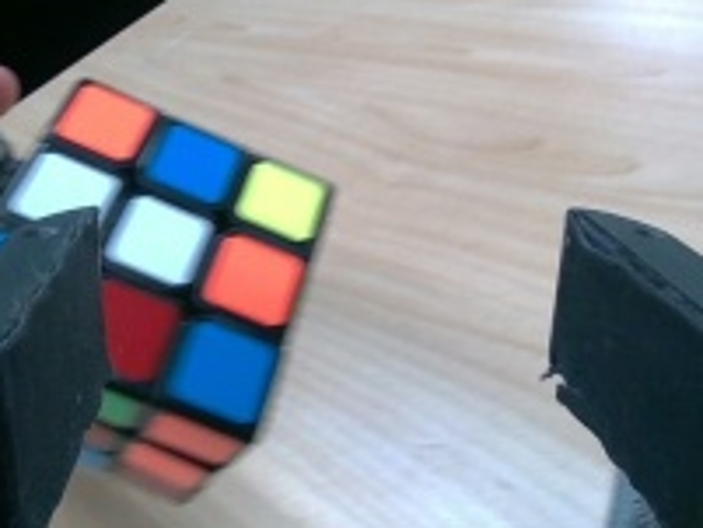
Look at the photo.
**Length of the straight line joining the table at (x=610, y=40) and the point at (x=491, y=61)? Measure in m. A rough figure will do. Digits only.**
0.06

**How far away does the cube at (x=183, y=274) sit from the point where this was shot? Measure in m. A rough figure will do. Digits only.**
0.16

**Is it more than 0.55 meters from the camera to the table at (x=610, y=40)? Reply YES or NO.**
NO.

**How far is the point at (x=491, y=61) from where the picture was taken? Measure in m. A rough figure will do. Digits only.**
0.39

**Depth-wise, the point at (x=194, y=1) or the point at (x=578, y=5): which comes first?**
point at (x=578, y=5)

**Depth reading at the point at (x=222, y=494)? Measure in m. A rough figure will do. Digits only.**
0.24

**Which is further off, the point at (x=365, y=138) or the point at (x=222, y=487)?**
point at (x=365, y=138)

